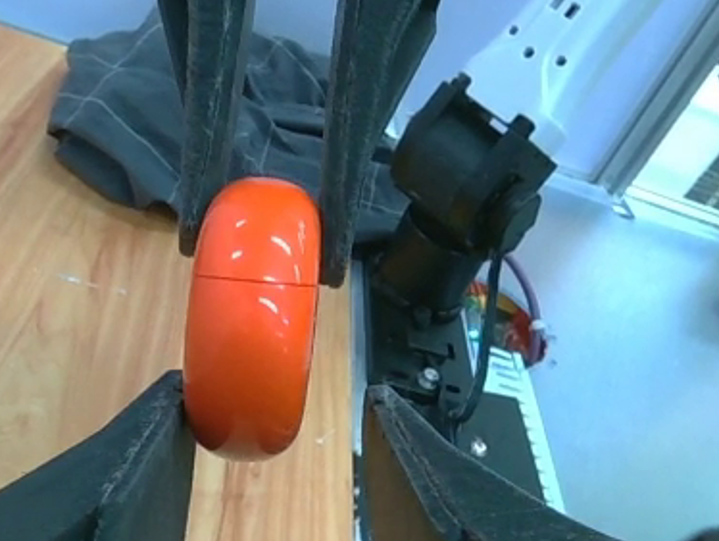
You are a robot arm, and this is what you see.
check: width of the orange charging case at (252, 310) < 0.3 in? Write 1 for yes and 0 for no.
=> 0
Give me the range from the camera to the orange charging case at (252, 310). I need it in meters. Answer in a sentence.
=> The range from the camera to the orange charging case at (252, 310) is 0.110 m.
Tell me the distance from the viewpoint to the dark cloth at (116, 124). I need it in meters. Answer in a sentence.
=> The z-distance from the camera to the dark cloth at (116, 124) is 0.493 m.
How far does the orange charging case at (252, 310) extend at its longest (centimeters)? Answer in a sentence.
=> Measured end to end, the orange charging case at (252, 310) is approximately 4.5 cm.
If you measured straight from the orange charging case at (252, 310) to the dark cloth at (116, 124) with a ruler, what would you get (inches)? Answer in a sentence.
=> The estimated distance from the dark cloth at (116, 124) to the orange charging case at (252, 310) is 16.3 in.
